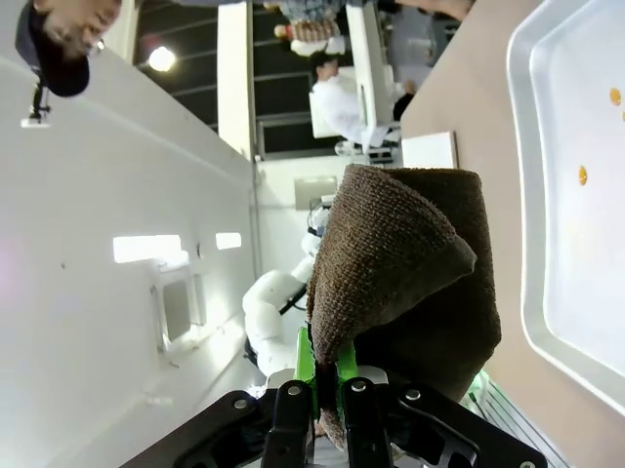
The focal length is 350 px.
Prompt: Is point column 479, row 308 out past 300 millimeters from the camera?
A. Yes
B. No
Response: B.

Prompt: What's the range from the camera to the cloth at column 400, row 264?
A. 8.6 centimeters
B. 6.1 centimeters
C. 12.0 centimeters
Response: C.

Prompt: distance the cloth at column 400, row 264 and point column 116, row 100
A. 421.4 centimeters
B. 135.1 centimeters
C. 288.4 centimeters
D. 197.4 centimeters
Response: C.

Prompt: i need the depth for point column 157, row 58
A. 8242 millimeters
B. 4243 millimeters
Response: B.

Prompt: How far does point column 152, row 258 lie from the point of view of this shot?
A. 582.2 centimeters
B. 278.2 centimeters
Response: B.

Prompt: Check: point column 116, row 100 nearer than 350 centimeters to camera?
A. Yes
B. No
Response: A.

